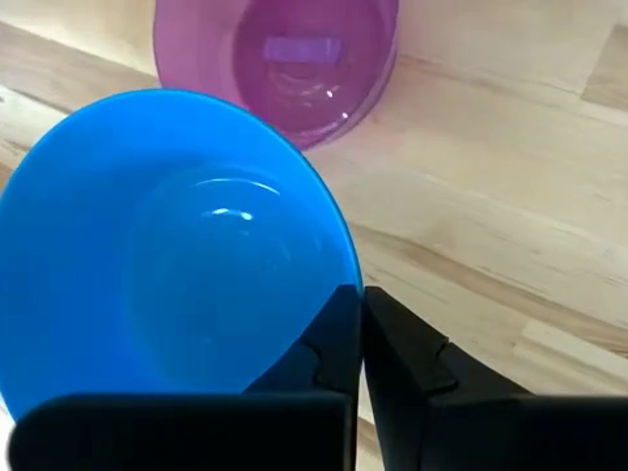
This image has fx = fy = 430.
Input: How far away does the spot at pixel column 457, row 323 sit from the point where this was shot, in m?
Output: 0.202
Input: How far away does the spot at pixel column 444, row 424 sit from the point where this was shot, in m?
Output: 0.053
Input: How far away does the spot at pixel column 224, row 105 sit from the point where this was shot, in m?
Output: 0.108
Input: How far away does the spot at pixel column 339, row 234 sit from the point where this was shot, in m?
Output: 0.103
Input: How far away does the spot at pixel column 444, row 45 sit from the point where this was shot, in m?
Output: 0.194
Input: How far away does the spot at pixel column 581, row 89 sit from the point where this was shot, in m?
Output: 0.174
